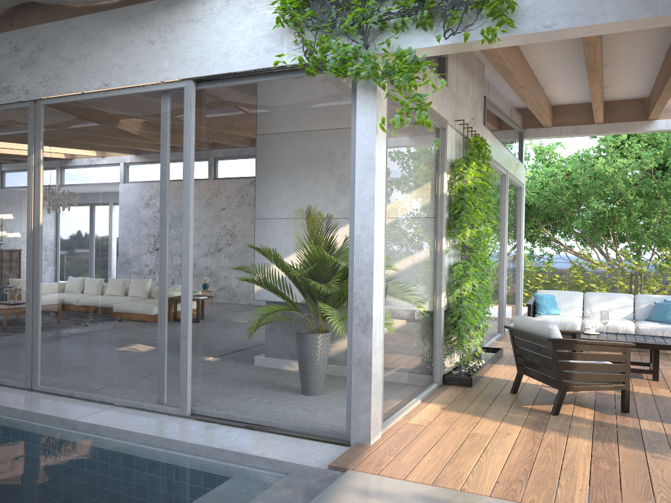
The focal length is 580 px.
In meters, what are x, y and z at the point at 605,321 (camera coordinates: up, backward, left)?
(-0.80, -6.61, -3.07)

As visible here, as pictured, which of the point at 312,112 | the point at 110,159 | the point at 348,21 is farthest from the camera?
the point at 110,159

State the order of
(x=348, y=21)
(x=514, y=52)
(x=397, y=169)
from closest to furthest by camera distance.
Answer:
(x=348, y=21) < (x=397, y=169) < (x=514, y=52)

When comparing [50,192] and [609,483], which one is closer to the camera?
[609,483]

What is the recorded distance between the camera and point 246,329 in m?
4.57

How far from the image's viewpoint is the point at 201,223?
4.75 meters

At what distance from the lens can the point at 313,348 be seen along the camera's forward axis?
14.2 ft

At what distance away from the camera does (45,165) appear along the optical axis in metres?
5.40

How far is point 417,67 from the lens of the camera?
375 centimetres

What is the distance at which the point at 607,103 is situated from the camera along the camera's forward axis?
1061cm

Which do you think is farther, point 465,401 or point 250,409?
point 465,401

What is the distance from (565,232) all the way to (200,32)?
59.6 ft

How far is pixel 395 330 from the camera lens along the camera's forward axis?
15.2 feet

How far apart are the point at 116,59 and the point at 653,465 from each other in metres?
5.12

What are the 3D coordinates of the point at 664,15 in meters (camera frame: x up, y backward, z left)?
(1.33, -3.27, -1.85)

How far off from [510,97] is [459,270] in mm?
5231

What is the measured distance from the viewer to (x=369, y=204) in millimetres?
4031

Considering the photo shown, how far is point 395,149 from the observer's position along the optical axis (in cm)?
455

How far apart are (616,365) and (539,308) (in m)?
3.88

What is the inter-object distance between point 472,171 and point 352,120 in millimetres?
2048

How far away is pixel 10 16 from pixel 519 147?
8.59 metres

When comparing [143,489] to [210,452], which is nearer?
[143,489]

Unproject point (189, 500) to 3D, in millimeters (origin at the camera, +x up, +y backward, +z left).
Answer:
(-1421, -3312, 835)
